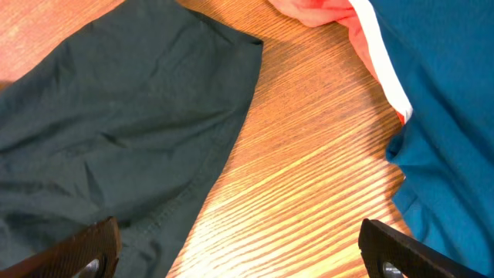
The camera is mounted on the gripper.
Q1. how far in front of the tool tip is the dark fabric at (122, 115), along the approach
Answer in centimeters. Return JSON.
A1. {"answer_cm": 21.6}

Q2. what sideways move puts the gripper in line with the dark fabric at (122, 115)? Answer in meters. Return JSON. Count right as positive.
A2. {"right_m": -0.151}

